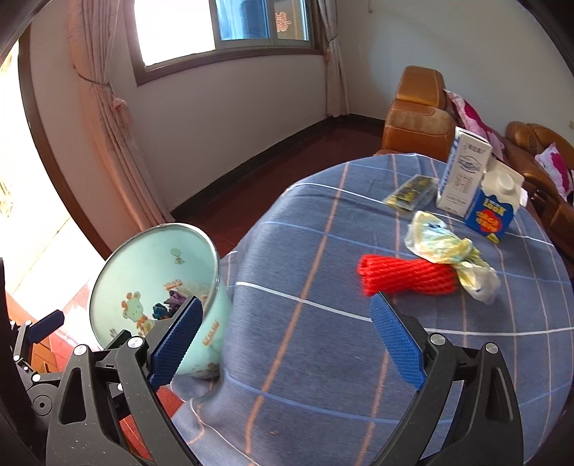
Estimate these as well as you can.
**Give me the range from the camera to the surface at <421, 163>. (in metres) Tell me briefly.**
The depth is 0.37 metres.

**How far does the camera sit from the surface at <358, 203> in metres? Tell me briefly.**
About 0.30 metres from the camera.

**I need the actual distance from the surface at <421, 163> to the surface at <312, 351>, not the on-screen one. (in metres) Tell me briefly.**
Roughly 0.40 metres.

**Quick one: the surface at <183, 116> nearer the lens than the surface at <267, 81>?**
yes

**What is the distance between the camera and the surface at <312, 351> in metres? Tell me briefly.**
It's about 0.17 metres away.

